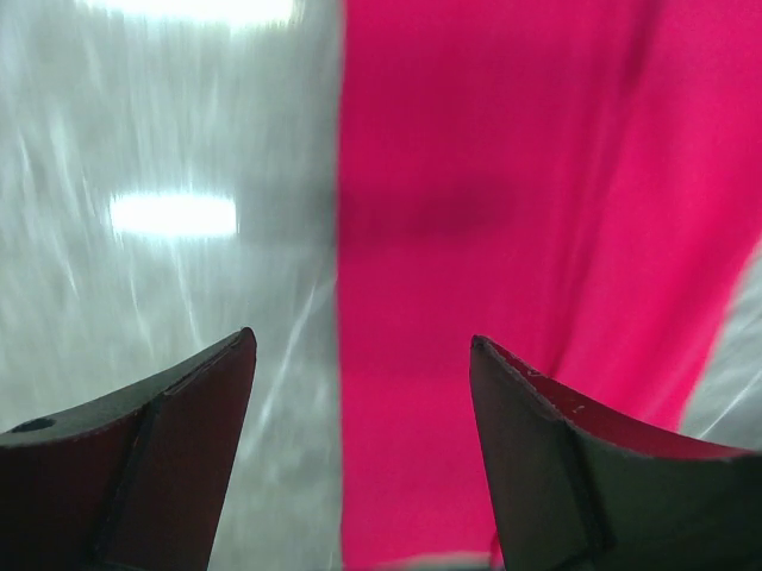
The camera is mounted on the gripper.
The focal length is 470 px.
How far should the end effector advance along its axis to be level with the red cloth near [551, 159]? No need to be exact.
Close to 9 cm.
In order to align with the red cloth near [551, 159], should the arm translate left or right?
Hmm, right.
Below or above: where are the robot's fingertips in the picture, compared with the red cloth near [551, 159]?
In the picture, the robot's fingertips are below the red cloth near [551, 159].
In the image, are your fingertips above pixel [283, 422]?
Yes.
